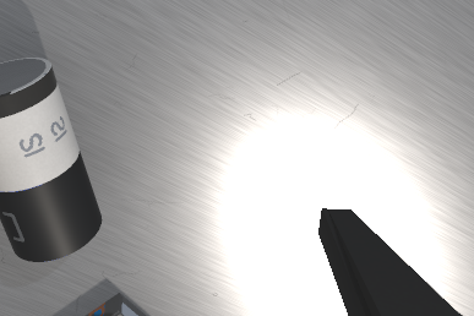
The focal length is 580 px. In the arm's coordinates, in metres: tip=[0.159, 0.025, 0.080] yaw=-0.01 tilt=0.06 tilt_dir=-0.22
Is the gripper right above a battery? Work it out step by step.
Battery: at (28, 157)
Spot straight below the gripper: (149, 45)
Error right in the picture ≈ -0.038 m
Error up in the picture ≈ -0.024 m
Picture right, in the arm's axes = (cos(yaw), sin(yaw)) = (cos(-0.01), sin(-0.01)) = (1.000, -0.010)
Picture up, in the arm's axes = (-sin(yaw), cos(yaw)) = (0.010, 1.000)
Move = error right × picture right + error up × picture up = -0.038 × (1.000, -0.010) + (-0.024) × (0.010, 1.000) = (-0.038, -0.024) m
Goal = tip + move = (0.159, 0.025) + (-0.038, -0.024) = (0.121, 0.001) m
Length of the move = √((-0.038)² + (-0.024)²) = 0.045 m
Lined up (within 0.02 m)? 0.045 ≥ 0.02, so no
